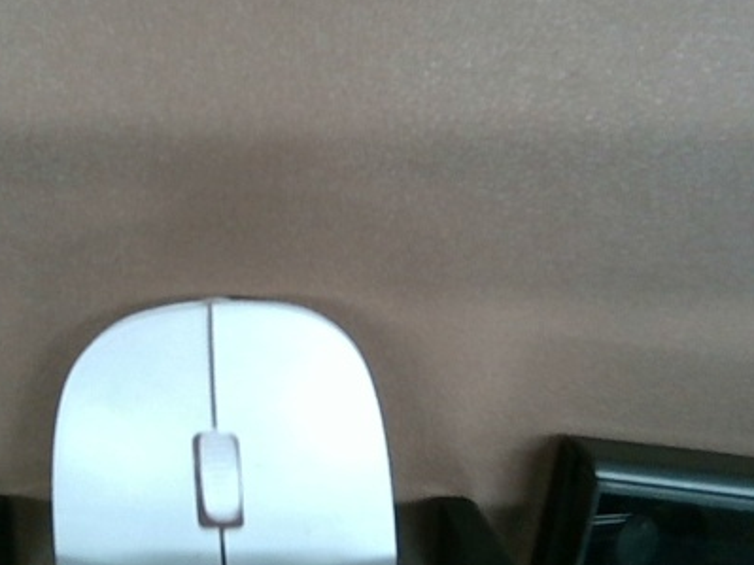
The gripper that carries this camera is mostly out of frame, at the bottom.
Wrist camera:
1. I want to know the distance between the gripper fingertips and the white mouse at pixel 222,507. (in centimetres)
5.3 cm
